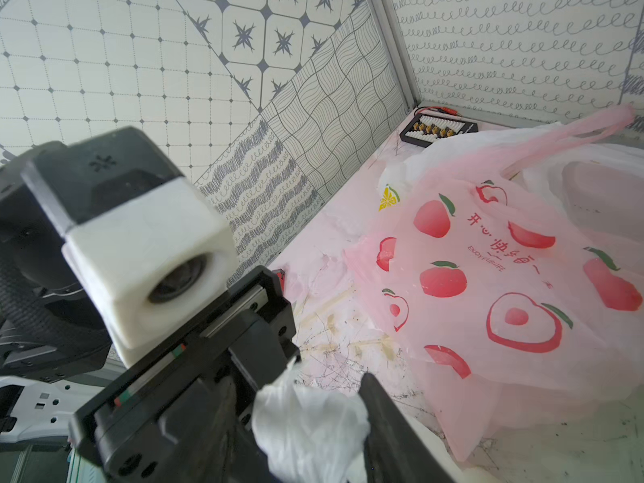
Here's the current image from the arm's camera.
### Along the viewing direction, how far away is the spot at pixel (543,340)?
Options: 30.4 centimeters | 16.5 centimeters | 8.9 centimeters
30.4 centimeters

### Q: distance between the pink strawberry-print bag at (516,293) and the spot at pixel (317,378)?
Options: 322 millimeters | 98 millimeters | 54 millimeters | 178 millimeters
322 millimeters

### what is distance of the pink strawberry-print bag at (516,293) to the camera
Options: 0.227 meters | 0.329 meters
0.329 meters

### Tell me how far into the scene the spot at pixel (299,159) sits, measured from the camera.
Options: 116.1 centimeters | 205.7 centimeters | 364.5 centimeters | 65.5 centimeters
65.5 centimeters

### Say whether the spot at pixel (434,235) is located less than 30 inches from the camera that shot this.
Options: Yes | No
Yes

